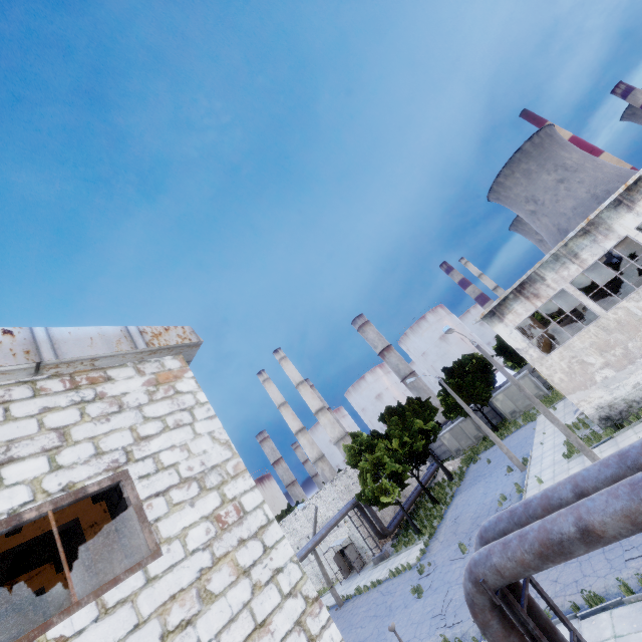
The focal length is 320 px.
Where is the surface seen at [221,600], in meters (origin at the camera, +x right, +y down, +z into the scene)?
(-1.08, 3.02, 3.47)

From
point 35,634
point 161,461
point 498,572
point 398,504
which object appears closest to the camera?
point 35,634

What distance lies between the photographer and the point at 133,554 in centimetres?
654

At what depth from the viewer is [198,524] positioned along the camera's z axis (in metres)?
3.86

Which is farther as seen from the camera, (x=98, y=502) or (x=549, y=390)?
(x=549, y=390)

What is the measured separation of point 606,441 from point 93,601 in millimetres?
25105

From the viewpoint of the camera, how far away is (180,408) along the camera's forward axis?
4.81 m

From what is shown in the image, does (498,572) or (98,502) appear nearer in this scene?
(498,572)

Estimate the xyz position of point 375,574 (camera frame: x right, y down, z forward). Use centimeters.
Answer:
(465, 2153, 2728)

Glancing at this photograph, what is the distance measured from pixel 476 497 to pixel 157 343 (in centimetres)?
2939

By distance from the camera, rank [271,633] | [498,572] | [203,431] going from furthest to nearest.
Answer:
1. [498,572]
2. [203,431]
3. [271,633]

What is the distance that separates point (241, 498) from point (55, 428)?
240 cm

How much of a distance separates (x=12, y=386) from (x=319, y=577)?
41.6 meters

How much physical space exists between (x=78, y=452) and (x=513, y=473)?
29.4 metres

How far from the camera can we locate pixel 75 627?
9.11ft

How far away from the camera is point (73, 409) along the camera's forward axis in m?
3.98

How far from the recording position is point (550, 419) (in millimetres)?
17266

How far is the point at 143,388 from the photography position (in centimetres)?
471

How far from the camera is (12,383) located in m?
3.81

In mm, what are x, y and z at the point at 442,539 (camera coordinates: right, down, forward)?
(8958, 16036, 23594)

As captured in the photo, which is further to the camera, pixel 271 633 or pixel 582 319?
pixel 582 319

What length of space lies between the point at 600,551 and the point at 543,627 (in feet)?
30.3

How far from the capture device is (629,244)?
3831 cm
